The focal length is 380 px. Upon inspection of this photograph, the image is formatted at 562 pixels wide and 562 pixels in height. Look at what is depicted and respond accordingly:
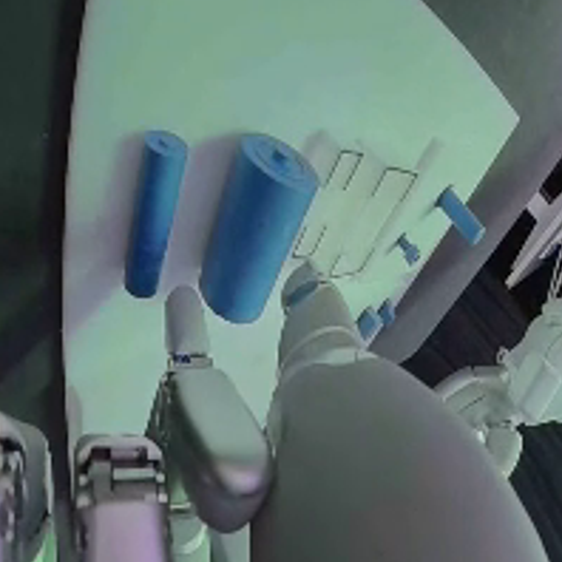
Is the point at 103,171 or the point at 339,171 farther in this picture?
the point at 339,171

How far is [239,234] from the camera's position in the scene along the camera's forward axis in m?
0.149

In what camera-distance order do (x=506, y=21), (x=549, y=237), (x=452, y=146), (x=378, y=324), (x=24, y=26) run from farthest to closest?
(x=549, y=237)
(x=378, y=324)
(x=452, y=146)
(x=506, y=21)
(x=24, y=26)

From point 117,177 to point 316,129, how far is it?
92mm

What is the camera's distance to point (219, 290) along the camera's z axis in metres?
0.164

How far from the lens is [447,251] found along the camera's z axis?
1.595 feet

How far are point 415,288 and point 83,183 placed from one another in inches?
17.41

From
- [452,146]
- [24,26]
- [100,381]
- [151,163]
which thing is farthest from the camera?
[452,146]

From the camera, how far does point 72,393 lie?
164 millimetres

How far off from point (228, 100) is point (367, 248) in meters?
0.136

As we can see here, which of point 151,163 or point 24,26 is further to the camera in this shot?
point 151,163

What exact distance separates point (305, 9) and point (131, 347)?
0.141m

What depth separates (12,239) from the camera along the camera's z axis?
0.108m

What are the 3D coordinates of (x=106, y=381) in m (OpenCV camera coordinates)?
(-0.088, 0.038, 0.178)

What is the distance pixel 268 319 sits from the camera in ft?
0.841

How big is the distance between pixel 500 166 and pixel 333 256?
297mm

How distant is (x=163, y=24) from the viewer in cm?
10.4

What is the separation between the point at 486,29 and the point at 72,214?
0.819 feet

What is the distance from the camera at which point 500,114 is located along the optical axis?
30.8 cm

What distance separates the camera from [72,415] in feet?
0.567

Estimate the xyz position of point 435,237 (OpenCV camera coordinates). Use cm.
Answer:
(16.1, -4.2, 38.9)

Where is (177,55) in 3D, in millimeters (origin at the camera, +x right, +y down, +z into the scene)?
(-31, -58, 113)
